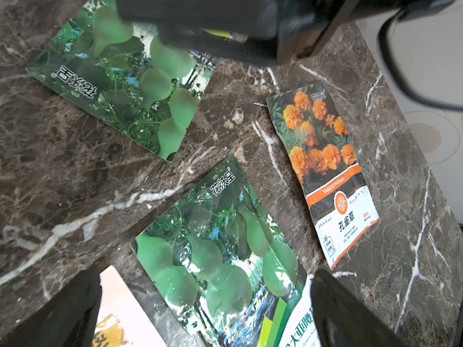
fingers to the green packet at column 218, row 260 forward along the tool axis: 70mm
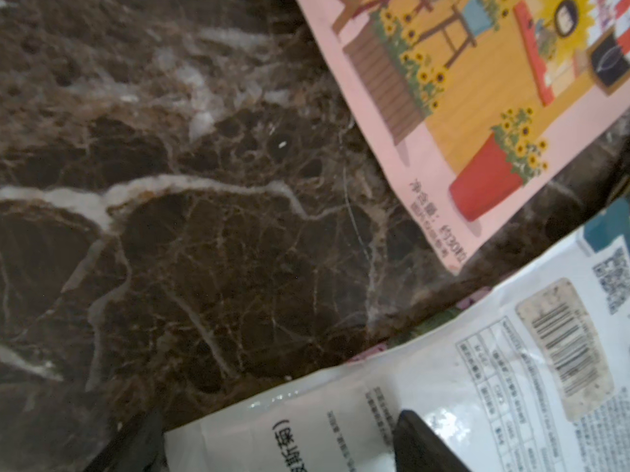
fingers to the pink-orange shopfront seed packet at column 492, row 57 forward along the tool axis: 56mm
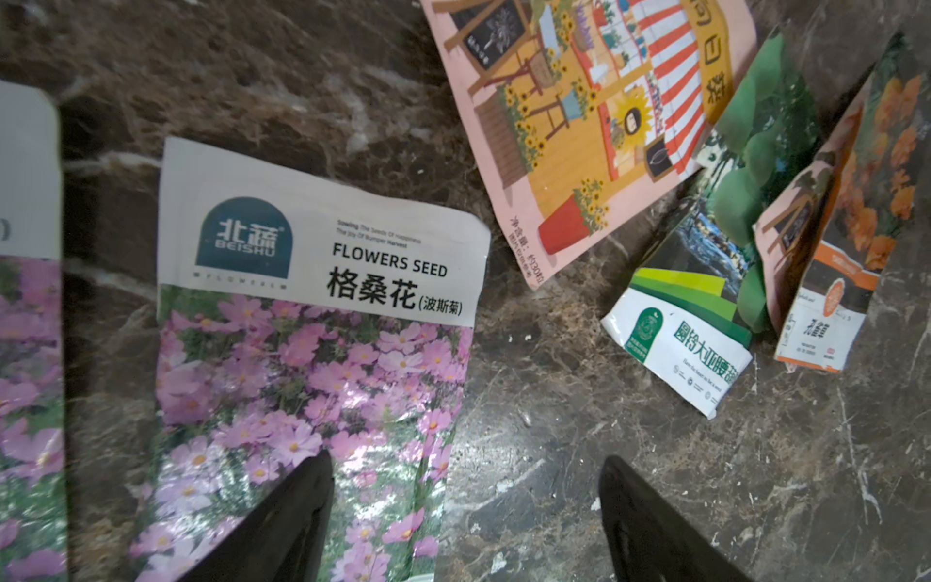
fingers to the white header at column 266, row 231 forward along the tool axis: 41mm
